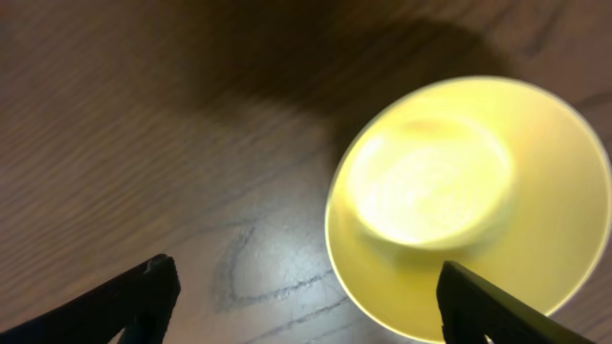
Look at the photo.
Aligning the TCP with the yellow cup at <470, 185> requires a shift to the right.
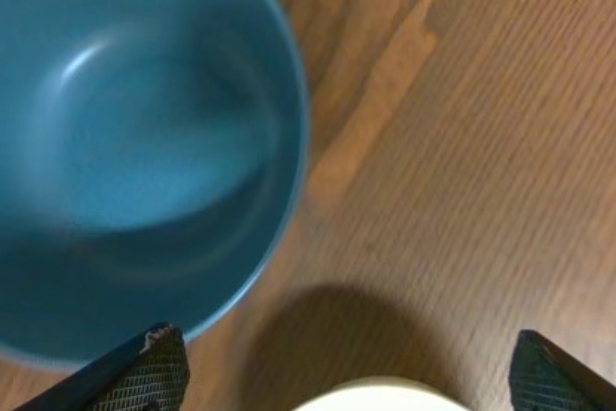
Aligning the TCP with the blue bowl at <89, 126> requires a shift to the left.
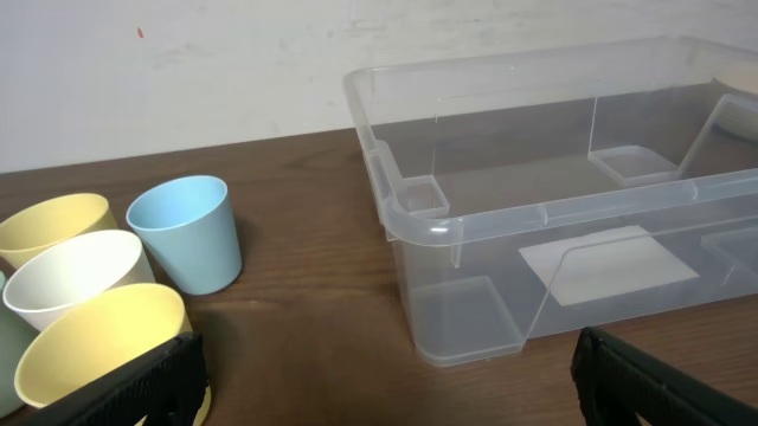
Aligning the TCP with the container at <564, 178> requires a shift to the right.
